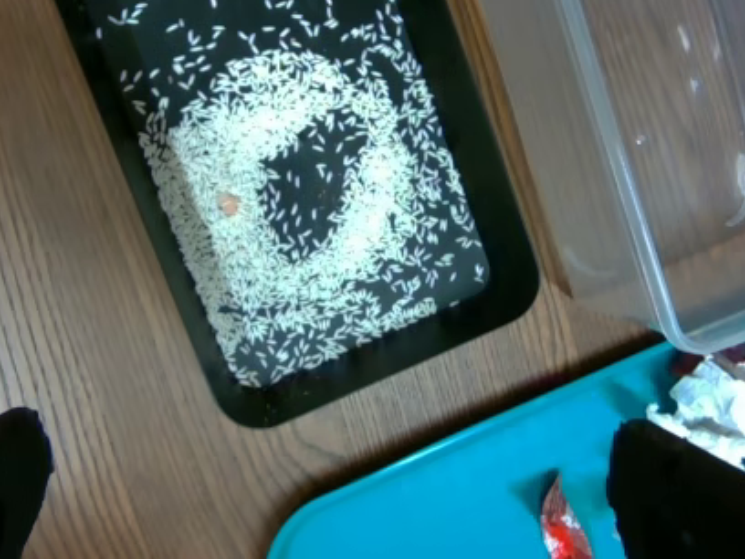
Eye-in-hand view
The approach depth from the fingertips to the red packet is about 7.1 inches.
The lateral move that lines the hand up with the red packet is 5.4 inches right.
